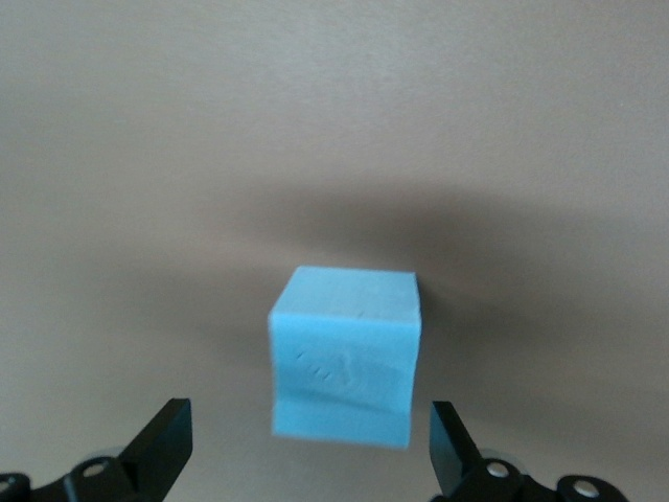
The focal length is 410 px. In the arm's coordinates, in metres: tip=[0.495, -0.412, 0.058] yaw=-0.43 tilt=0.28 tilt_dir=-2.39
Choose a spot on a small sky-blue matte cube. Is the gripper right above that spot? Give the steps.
Small sky-blue matte cube: pixel (346, 356)
Spot straight below the gripper: (312, 408)
Gap right in the picture ≈ 0.015 m
Gap up in the picture ≈ 0.025 m
Picture right, in the arm's axes = (cos(yaw), sin(yaw)) = (cos(-0.43), sin(-0.43)) = (0.909, -0.417)
Picture up, in the arm's axes = (-sin(yaw), cos(yaw)) = (0.417, 0.909)
Move = gap right * picture right + gap up * picture up = 0.015 * (0.909, -0.417) + 0.025 * (0.417, 0.909) = (0.024, 0.016) m
New position = tip + move = (0.495, -0.412) + (0.024, 0.016) = (0.519, -0.396) m
Length of the move = sqrt(0.024^2 + 0.016^2) = 0.029 m
Lined up (within 0.02 m)? 0.029 >= 0.02, so no
